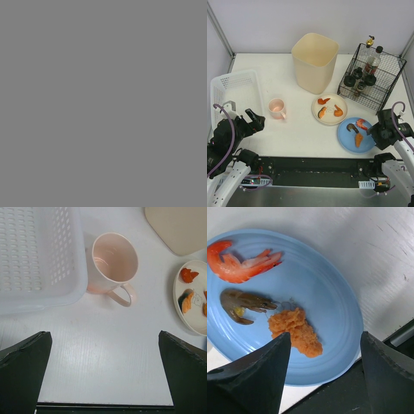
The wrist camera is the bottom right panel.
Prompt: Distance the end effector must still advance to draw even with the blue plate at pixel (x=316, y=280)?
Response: 2.6 inches from the fingertips.

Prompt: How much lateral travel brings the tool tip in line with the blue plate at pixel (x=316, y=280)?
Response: Looks like 0.4 inches to the left.

